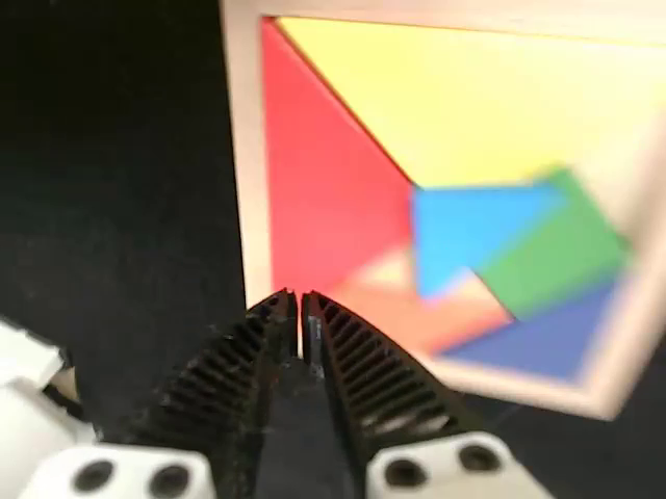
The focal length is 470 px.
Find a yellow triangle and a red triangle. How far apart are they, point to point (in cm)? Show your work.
Yellow triangle: at (468, 104), depth ≈ 11.5 cm
Red triangle: at (323, 198), depth ≈ 13.3 cm
Offset across the image ≈ 4.1 cm
Depth offset = 13.3 - 11.5 = 1.8 cm
Straight-line distance = √(offset across the image² + depth offset²) = √(4.1² + 1.8²) = 4.5 cm
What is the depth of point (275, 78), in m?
0.12
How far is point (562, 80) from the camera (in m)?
0.11
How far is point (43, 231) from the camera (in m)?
0.17
